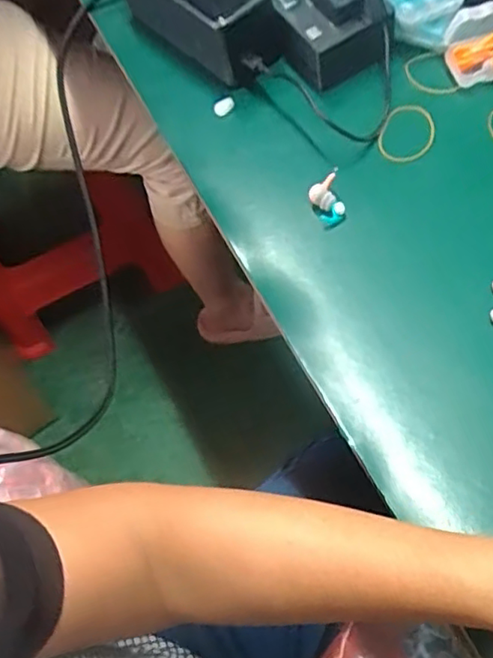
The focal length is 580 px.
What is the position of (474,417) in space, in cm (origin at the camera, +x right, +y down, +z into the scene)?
(14.1, 5.5, 33.5)

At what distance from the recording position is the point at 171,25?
1.718 ft

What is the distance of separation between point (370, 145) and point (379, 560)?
1.042 ft

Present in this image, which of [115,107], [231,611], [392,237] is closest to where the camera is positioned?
[231,611]

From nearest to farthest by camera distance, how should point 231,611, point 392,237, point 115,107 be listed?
point 231,611 → point 392,237 → point 115,107

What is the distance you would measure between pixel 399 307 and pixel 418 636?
706mm

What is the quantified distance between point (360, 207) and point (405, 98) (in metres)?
0.105

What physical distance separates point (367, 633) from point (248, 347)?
796 millimetres

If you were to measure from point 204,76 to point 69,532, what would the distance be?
1.261 feet

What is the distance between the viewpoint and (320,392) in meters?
0.366

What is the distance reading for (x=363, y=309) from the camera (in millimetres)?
387

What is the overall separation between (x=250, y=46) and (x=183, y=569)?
37.4cm

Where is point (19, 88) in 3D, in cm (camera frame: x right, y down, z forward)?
(-23.9, -25.1, 80.4)

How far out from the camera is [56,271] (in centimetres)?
120.6

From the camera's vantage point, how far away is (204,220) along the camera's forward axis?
94.7cm

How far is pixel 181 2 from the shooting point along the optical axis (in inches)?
19.31

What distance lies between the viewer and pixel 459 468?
322mm

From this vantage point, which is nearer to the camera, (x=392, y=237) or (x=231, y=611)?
(x=231, y=611)

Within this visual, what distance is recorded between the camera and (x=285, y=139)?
0.469 m

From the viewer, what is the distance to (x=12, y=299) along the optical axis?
126.5 cm

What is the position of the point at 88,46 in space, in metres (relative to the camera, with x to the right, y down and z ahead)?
(-0.187, -0.344, 0.922)

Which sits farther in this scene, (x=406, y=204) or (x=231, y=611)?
(x=406, y=204)
